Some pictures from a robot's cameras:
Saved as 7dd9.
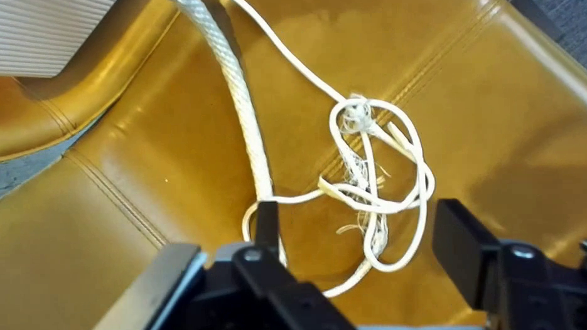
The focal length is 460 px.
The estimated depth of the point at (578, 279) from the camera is five inches.
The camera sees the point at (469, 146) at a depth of seventeen inches.
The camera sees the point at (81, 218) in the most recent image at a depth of seventeen inches.
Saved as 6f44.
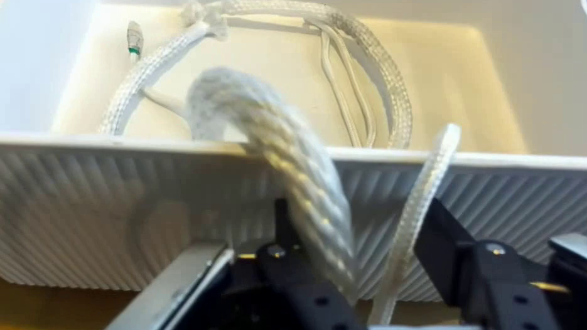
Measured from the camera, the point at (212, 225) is seven inches away.
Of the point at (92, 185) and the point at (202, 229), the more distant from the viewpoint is the point at (202, 229).
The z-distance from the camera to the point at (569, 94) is fourteen inches.
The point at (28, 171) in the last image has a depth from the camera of six inches.
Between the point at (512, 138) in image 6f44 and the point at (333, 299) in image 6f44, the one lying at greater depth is the point at (512, 138) in image 6f44.
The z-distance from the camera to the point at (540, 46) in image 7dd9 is seventeen inches.
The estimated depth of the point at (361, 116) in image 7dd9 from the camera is eighteen inches.
